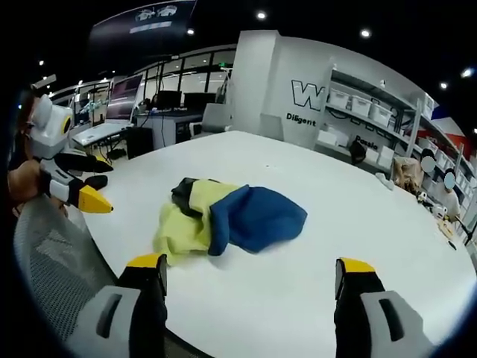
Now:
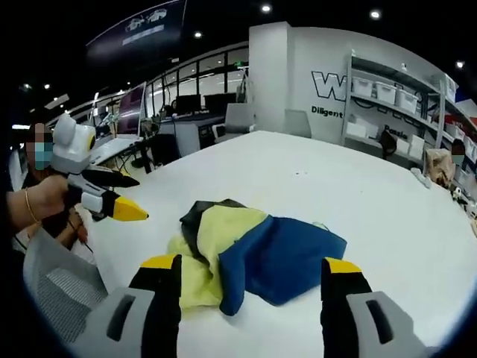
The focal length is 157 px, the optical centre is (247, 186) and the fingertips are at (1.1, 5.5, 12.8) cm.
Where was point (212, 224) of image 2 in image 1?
[202, 190]
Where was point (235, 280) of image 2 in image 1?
[222, 224]
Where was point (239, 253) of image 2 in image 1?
[225, 205]
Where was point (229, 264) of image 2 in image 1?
[218, 212]
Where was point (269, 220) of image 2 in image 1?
[246, 187]
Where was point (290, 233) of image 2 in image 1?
[261, 199]
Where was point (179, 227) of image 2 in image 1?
[169, 197]
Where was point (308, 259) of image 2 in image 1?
[276, 219]
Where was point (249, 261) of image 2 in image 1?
[230, 217]
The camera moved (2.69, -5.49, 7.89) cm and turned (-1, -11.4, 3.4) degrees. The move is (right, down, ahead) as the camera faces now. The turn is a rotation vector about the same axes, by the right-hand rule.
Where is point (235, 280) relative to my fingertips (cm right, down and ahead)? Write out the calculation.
In image 1: (222, 224)
Lens distortion: too large to triangulate
Depth ≈ 16.1 cm
Right of the camera ≈ -1.4 cm
Down from the camera ≈ 10.9 cm
From the fingertips = (right, down, depth) - fingertips = (-1.4, 10.9, 16.1) - (1.1, 5.5, 12.8) = (-2.5, 5.4, 3.3) cm
Between the fingers? no
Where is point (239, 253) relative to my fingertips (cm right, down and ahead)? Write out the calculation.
In image 1: (225, 205)
Lens distortion: small
Without the rotation = (225, 205) rotated by (1, 11.4, -3.4) degrees = (257, 202)
Parallax in y = 202 - 253 = -51 px
Pixels from centre = 202 - 186 = 16 px
Depth = (focal length × move down - pixels from centre × move ahead) / parallax = (157 × (-5.49) - 16 × 7.89) / (-51) = (-861.93 - 126.24) / (-51) = -988.17 / (-51) = 19.4 cm
Right of the camera ≈ -1.0 cm
Down from the camera ≈ 8.9 cm
From the fingertips = (right, down, depth) - fingertips = (-1.0, 8.9, 19.4) - (1.1, 5.5, 12.8) = (-2.1, 3.4, 6.6) cm
Between the fingers? no
